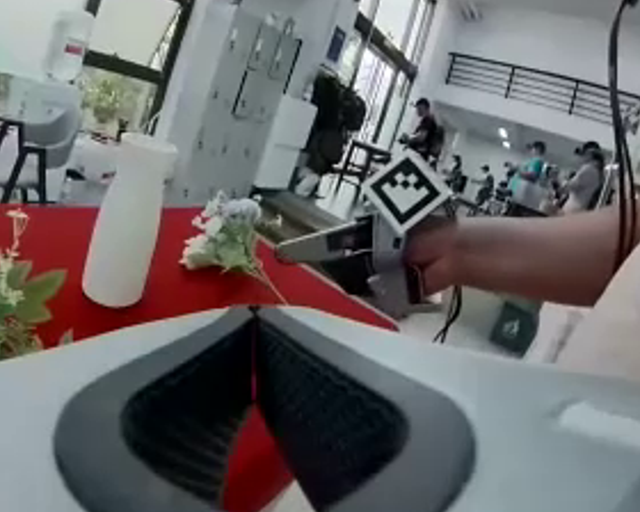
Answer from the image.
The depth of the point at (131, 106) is 2734 mm.
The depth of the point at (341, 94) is 3673 mm.
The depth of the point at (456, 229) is 358 mm.
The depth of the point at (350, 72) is 4328 mm.
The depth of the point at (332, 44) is 3873 mm.
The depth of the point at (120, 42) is 2273 mm.
